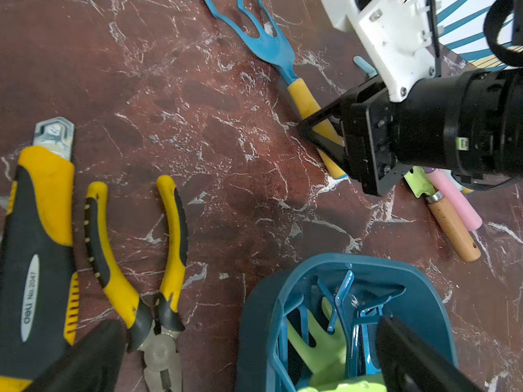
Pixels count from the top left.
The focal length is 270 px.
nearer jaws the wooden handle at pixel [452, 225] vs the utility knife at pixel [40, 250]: the utility knife
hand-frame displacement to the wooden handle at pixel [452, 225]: right 25.3 centimetres; down 11.3 centimetres; forward 21.1 centimetres
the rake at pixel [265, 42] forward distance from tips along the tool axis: 25.4 centimetres
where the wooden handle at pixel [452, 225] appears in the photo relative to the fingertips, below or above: above
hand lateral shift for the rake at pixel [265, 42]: right 1.8 centimetres
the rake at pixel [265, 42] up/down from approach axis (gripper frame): up 7.9 centimetres
